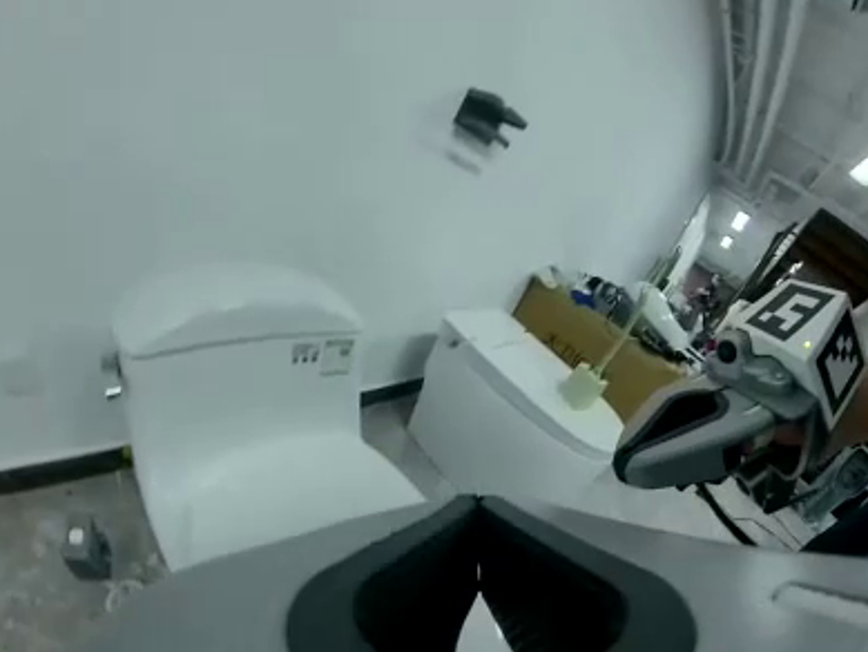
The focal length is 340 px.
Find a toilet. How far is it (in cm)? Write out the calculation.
Position in the image: (494, 425)
Opposite edges: (434, 351), (579, 490)
Apparent size = √((579 - 434)² + (490 - 351)²) = 201 px
Actual size ≈ 63.4 cm
Distance from the camera = focal length · actual size / apparent size = 340 · 63.4 / 201 = 107.2 cm
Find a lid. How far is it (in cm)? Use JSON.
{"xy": [206, 304], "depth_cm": 36.7}
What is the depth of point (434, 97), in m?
0.721
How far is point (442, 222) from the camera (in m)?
1.013
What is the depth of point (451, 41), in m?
0.645
